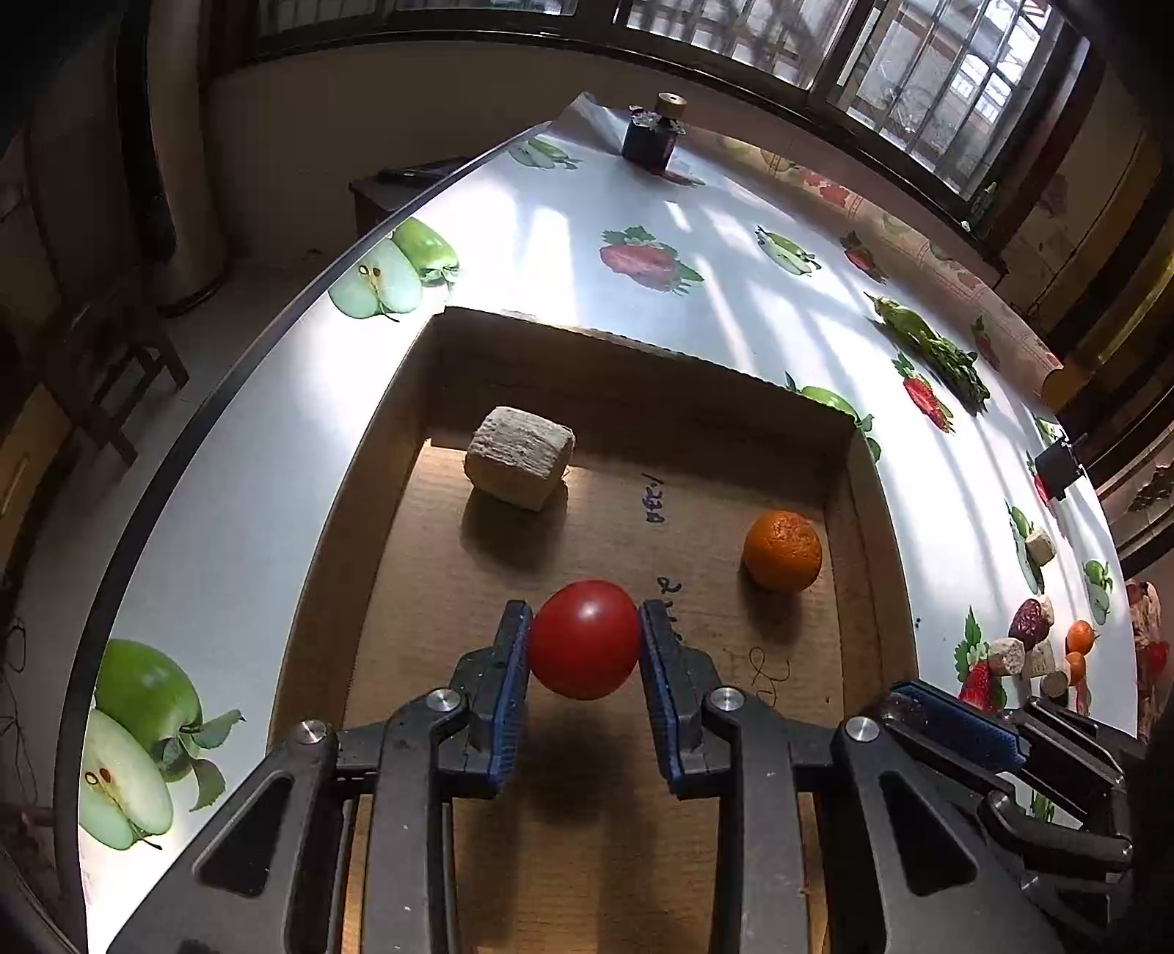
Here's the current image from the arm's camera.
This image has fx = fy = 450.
Operator: If this picture were projected onto a translucent screen, which side would the orange at pixel 780,551 be on for someone watching from behind it: right or left?
Robot: left
Operator: If a crop mistakenly cut the orange at pixel 780,551 out of the photo, which half was kept, left or right?
Robot: left
Operator: A robot ignoring depth compares the image sizes of the orange at pixel 780,551 and the red tomato at pixel 585,634. Would it overestimate or underestimate the true size of the orange at pixel 780,551 relative to the red tomato at pixel 585,634?
Robot: underestimate
